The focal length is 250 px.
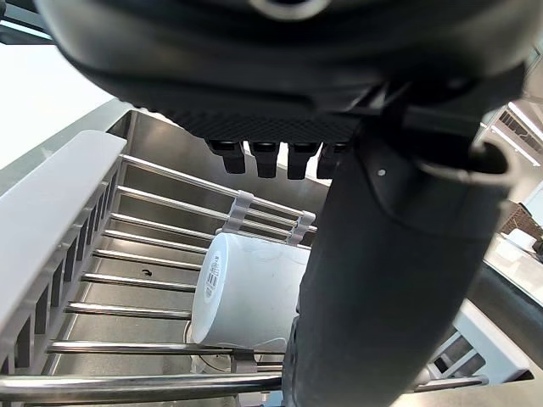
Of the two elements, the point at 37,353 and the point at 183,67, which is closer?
the point at 183,67

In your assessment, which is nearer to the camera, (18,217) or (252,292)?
(18,217)

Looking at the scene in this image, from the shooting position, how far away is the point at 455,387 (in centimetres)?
16.7

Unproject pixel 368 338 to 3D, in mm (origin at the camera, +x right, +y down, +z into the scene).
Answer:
(20, 28, 58)

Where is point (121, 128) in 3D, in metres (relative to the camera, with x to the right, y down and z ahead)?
(-0.177, -0.098, 0.274)

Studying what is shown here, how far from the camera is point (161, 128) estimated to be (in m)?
0.317

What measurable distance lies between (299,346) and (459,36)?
0.082m

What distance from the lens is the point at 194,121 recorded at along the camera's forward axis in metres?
0.072

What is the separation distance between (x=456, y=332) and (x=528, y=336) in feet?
1.083

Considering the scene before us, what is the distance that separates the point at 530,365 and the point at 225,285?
0.856 ft

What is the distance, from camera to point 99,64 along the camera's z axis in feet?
0.143

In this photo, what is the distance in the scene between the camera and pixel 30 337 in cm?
9.9

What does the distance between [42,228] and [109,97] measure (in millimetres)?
268

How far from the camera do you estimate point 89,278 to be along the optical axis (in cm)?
18.3

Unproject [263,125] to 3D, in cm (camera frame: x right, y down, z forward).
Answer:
(-0.6, -2.7, 7.2)

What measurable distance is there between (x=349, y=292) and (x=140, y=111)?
0.348 m

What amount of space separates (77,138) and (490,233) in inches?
9.28

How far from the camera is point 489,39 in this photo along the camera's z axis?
0.036 metres

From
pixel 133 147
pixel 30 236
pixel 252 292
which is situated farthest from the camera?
pixel 133 147

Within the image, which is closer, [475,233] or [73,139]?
[475,233]

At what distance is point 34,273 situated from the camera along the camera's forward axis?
3.53 inches

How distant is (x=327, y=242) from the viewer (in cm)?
6.2

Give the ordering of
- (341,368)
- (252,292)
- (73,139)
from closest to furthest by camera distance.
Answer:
(341,368), (252,292), (73,139)
